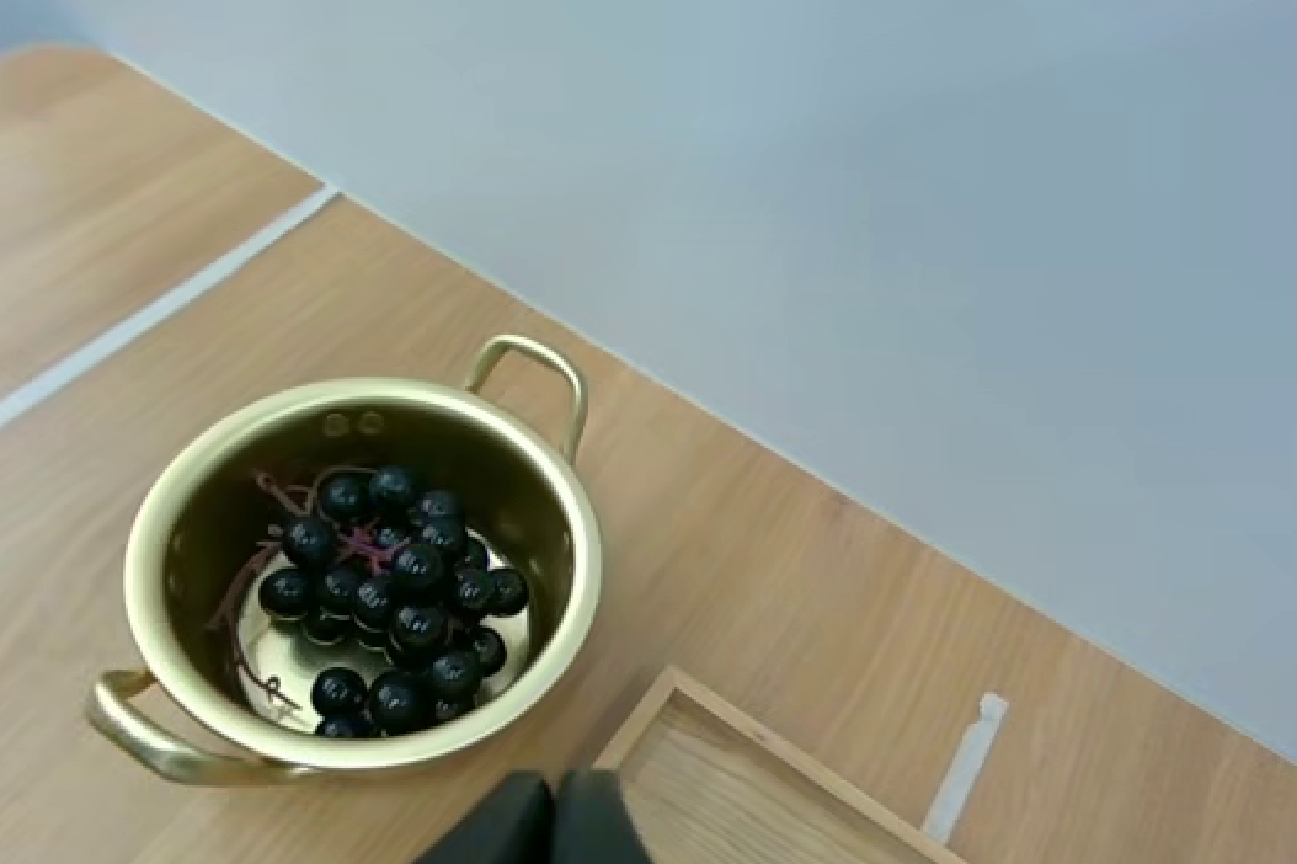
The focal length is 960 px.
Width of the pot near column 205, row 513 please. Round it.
0.16 metres
